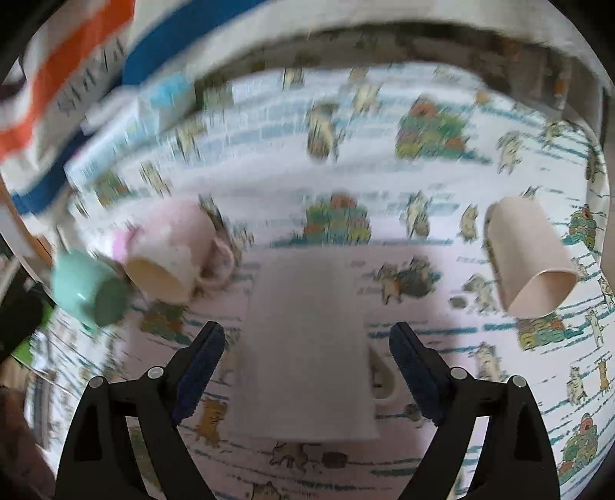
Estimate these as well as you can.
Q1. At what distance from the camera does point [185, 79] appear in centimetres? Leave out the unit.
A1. 20.8

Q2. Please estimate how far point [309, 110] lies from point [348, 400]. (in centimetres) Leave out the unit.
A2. 22.4

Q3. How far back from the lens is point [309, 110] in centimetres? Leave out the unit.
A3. 16.6

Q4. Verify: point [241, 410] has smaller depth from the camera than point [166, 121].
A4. Yes.

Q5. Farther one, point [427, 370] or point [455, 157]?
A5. point [455, 157]

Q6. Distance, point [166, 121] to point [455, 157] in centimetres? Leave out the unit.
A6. 29.5

